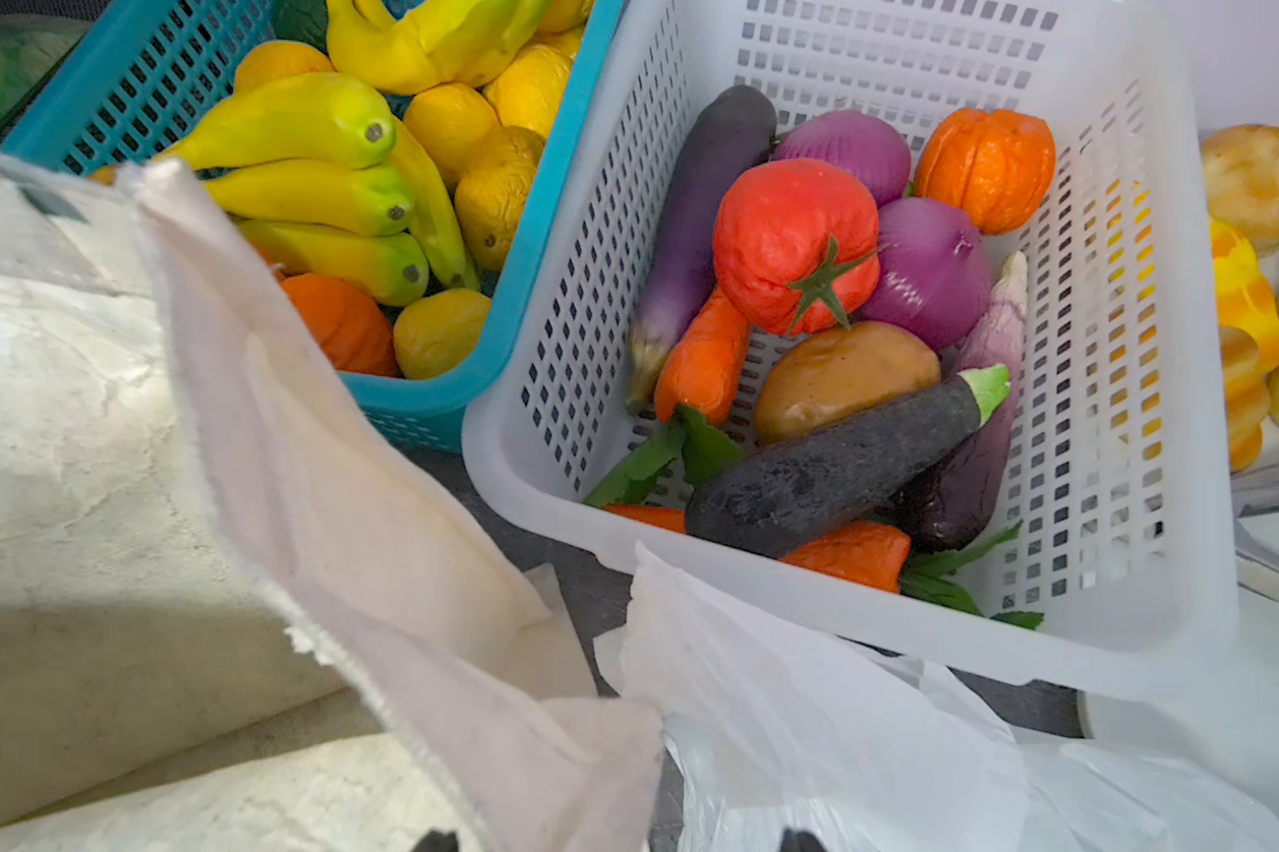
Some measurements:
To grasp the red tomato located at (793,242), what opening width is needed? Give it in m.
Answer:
about 0.073 m
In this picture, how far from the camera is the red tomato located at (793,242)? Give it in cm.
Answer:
about 29.5 cm
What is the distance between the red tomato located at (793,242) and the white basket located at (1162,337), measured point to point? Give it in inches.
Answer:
about 5.9 in
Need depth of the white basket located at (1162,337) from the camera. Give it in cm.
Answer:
about 27.4 cm
